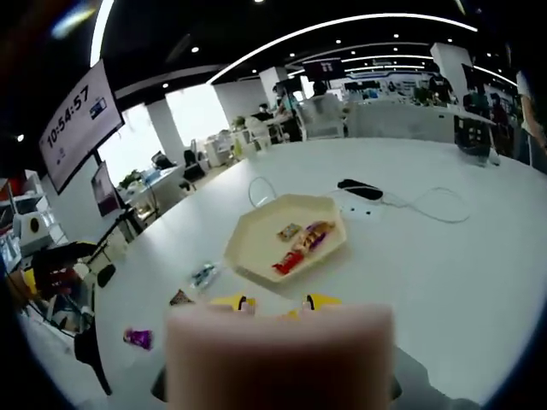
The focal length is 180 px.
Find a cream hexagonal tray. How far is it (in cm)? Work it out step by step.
Pixel: (248, 248)
Edges: (230, 266), (338, 208)
Apparent size = sqrt((338 - 230)^2 + (266 - 208)^2) = 123 px
Actual size ≈ 22.3 cm
Distance = focal length * actual size / apparent size = 180 * 22.3 / 123 = 32.6 cm
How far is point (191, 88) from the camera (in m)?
4.004
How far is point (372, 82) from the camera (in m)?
4.327
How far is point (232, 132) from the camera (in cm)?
383.0
